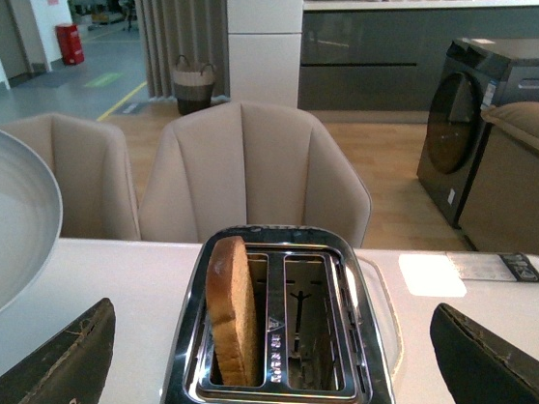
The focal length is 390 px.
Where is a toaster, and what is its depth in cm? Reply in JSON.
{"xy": [371, 380], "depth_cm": 25.4}
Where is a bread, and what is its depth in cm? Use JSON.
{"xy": [232, 312], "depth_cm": 26.8}
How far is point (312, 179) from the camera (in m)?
0.892
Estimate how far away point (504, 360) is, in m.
0.076
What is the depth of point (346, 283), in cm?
33.9
